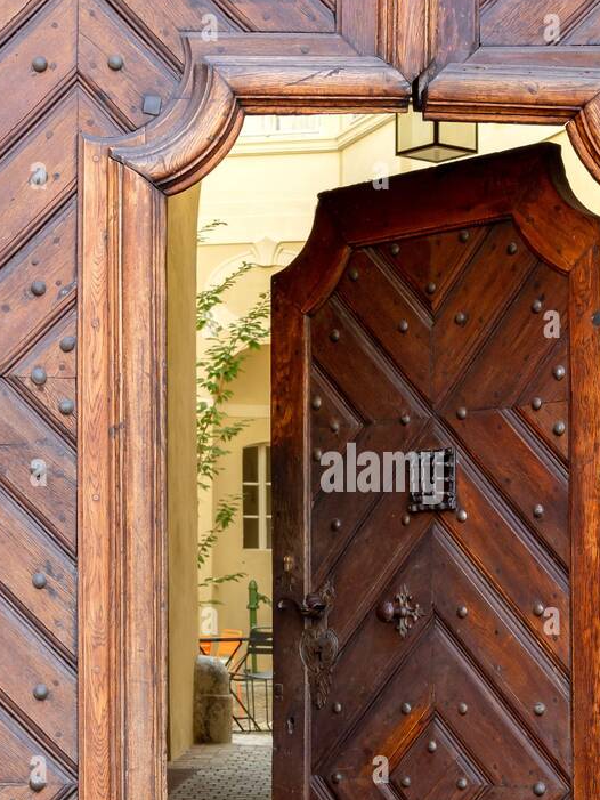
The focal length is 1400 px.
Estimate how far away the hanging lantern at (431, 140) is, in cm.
639.1
